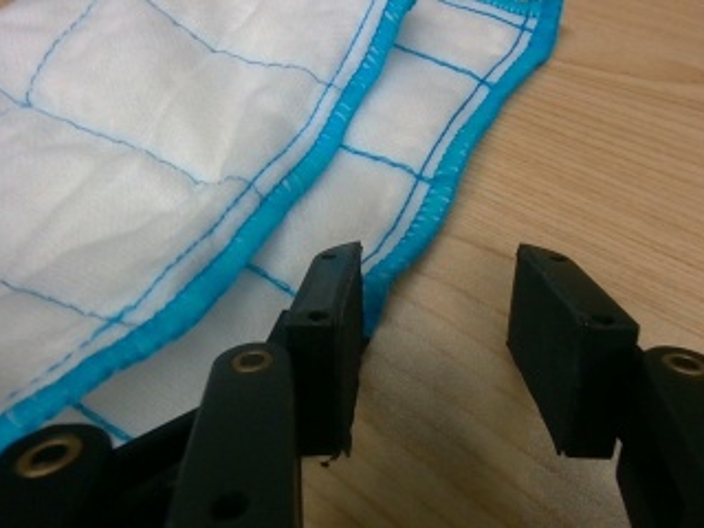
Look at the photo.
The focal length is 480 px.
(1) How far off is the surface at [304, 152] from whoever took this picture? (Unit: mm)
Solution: 140mm
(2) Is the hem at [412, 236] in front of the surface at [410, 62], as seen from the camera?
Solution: Yes
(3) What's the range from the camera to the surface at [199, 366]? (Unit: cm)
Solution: 10.4cm
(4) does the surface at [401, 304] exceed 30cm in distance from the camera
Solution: No
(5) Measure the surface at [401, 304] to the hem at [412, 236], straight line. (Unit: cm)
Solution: 1.9cm
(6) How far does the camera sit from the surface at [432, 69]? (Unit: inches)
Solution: 6.2in
